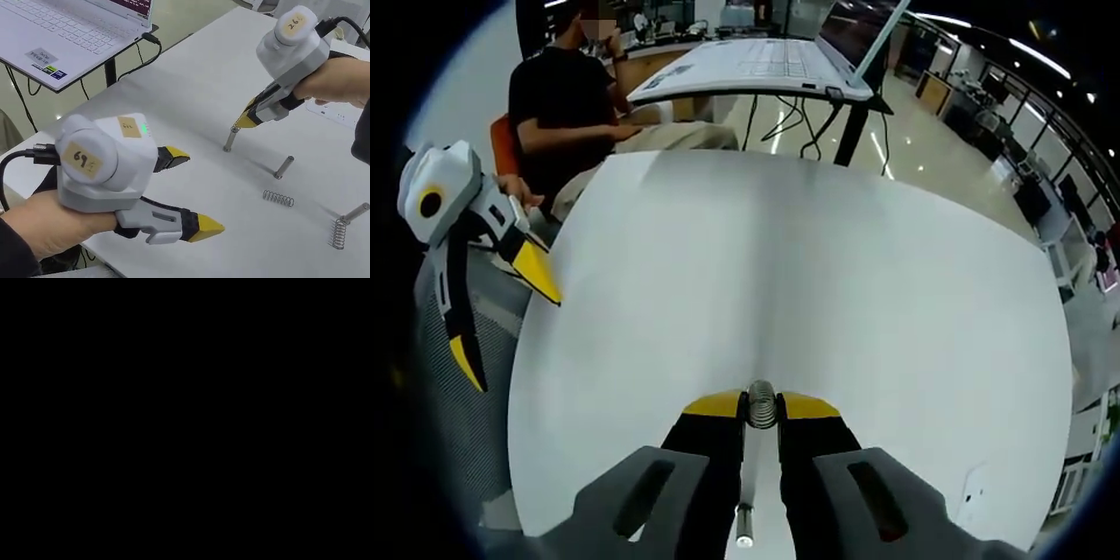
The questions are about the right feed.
Q1. Tell me if the spring @ (x=761, y=403) is farther away than the point at (x=649, y=330). (yes/no)
A1. no

Q2. From this vantage point, how far off is the point at (x=695, y=368)?
A2. roughly 20.3 centimeters

Q3. Please tell me the depth of the point at (x=935, y=348) as seen from the camera.
A3. roughly 22.1 centimeters

Q4. depth from camera for the point at (x=927, y=149)
A4. roughly 198.8 centimeters

Q5. What's the camera depth reading for the point at (x=651, y=395)?
A5. roughly 18.8 centimeters

Q6. Nearer to camera: the point at (x=658, y=173), or the point at (x=904, y=138)?
A6. the point at (x=658, y=173)

